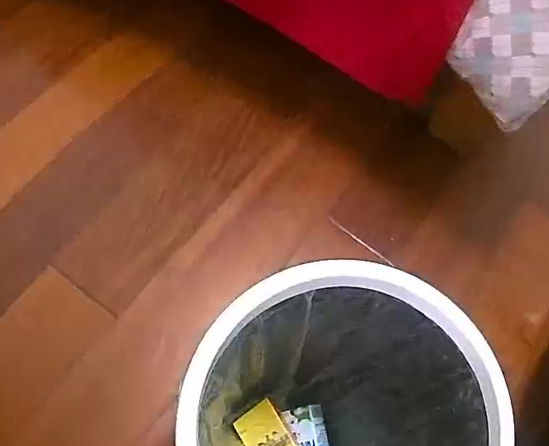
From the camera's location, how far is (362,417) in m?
0.49

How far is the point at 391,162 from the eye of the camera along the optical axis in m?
0.80

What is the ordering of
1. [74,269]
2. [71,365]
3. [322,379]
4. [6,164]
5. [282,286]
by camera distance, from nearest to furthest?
[282,286] → [322,379] → [71,365] → [74,269] → [6,164]

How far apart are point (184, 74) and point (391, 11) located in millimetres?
360

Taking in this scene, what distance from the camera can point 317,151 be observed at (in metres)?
0.78

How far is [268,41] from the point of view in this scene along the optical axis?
89.6 centimetres

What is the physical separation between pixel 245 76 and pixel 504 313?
1.791ft

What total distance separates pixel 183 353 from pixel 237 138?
1.115 feet

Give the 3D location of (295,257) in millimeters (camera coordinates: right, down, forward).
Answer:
(28, 45, 685)

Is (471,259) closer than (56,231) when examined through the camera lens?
No

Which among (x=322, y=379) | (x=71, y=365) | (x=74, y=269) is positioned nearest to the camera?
(x=322, y=379)

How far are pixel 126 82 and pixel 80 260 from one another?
33.1cm

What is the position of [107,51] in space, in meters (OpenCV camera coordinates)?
(-0.273, -0.315, 0.838)

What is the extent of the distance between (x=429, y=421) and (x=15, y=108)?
2.451ft

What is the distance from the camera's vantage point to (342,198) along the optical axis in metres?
0.74

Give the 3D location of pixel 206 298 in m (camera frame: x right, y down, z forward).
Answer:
(-0.086, 0.095, 0.636)

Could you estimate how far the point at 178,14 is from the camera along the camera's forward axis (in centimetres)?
90.8

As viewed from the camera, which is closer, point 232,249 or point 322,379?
point 322,379

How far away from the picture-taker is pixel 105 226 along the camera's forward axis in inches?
26.23

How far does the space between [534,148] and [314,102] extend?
43.6 cm

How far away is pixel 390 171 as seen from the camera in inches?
30.97

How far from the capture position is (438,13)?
23.57 inches

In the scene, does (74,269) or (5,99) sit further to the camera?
(5,99)
